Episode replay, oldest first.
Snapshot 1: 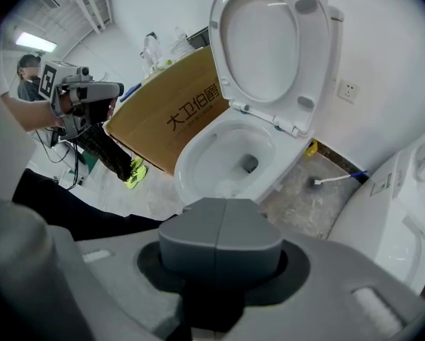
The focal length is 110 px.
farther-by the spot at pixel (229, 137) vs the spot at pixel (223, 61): 230 mm.
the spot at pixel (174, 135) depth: 613 mm.
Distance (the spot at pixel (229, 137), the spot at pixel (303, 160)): 527 mm.
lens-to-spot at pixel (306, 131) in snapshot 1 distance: 230 mm.
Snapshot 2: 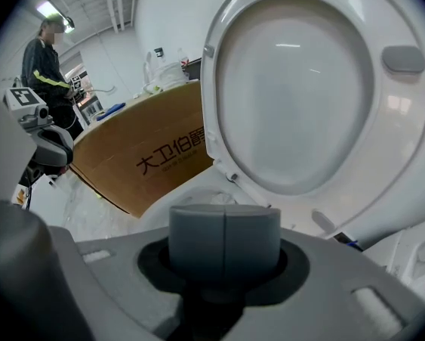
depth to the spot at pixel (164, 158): 492 mm.
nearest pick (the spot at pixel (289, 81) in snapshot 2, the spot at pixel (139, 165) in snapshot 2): The spot at pixel (289, 81) in snapshot 2.
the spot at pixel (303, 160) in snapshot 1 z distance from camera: 602 mm.
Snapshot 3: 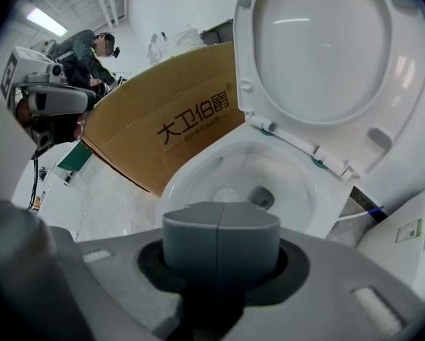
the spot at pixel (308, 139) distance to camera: 200 mm.
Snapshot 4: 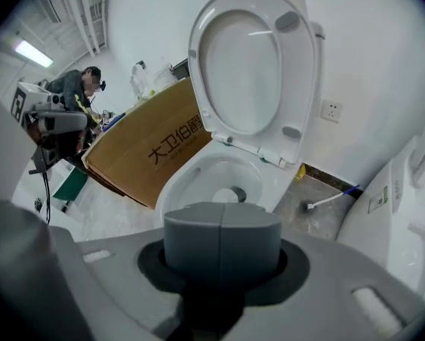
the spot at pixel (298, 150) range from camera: 206 mm.
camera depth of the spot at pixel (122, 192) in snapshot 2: 456 mm.
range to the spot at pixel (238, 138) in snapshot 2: 238 mm.
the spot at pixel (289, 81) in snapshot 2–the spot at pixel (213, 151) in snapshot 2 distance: 276 mm.
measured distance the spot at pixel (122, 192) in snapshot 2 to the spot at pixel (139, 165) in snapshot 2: 162 mm.
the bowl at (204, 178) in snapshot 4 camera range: 507 mm.
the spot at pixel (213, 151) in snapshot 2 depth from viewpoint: 353 mm.
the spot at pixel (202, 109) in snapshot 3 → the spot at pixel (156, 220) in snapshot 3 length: 434 mm.
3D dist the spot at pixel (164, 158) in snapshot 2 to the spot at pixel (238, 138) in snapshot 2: 374 mm.
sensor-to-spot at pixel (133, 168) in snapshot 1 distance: 1228 mm.
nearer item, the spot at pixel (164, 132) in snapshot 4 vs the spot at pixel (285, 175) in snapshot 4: The spot at pixel (285, 175) in snapshot 4.
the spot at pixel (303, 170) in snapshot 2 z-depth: 134 mm.
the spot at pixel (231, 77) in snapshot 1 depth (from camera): 316 mm.
